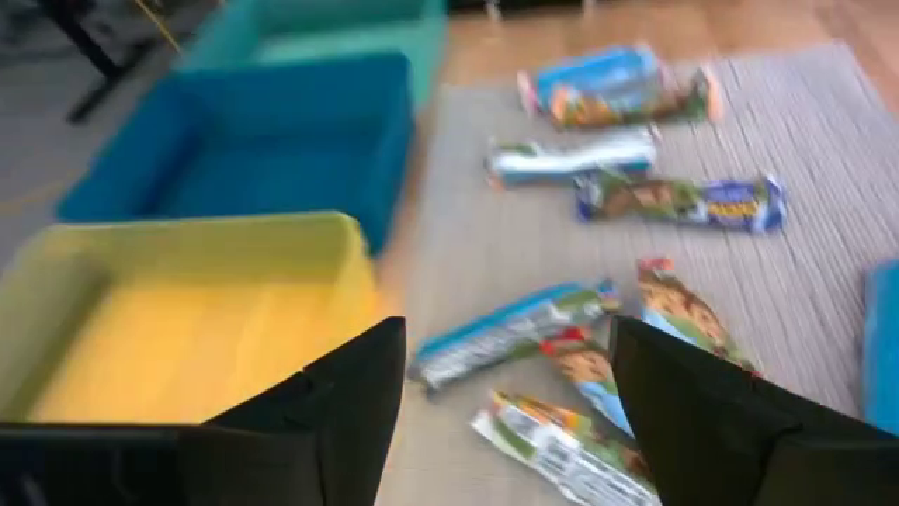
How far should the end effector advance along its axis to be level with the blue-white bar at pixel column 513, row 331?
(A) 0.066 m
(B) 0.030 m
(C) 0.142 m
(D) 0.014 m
C
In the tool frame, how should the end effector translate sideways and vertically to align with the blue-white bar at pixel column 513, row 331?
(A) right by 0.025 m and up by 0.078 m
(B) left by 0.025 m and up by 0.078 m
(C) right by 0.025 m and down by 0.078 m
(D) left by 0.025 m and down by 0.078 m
C
